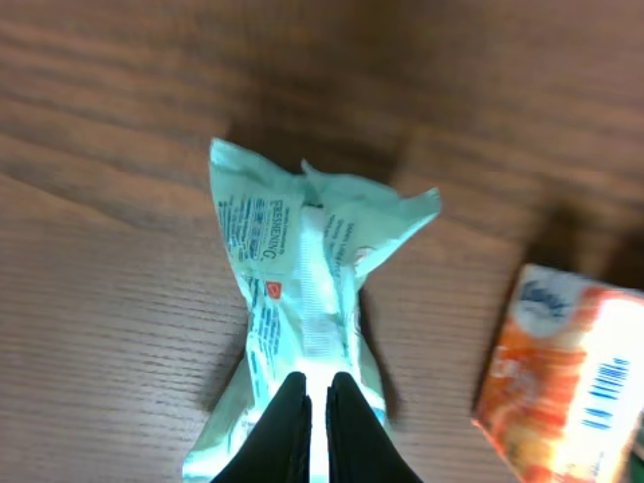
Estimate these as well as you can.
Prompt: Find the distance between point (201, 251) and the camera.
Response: Approximately 173 mm.

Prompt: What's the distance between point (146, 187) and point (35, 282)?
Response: Approximately 58 mm.

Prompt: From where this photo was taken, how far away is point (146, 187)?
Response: Approximately 168 mm.

